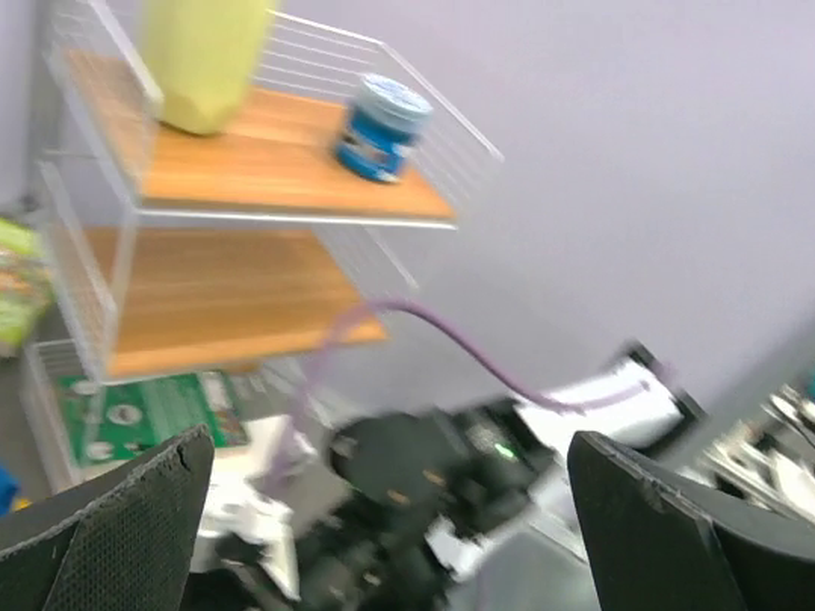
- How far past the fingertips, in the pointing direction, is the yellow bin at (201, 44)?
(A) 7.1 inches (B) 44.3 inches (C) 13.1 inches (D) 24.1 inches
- C
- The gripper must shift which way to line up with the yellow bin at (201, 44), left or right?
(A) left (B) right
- A
